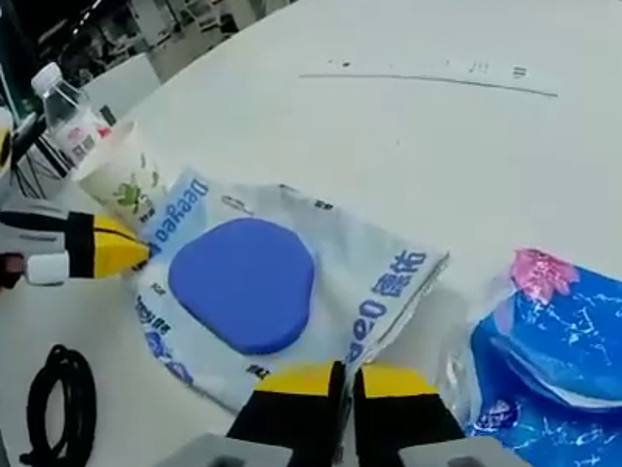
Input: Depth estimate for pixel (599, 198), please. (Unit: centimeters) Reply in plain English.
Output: 13.9 cm or so.
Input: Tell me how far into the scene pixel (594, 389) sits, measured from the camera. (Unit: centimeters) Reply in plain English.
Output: Roughly 7.1 cm from the viewpoint.
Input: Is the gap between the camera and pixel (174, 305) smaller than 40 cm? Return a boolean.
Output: True
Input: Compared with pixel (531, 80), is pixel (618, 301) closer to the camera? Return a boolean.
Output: True
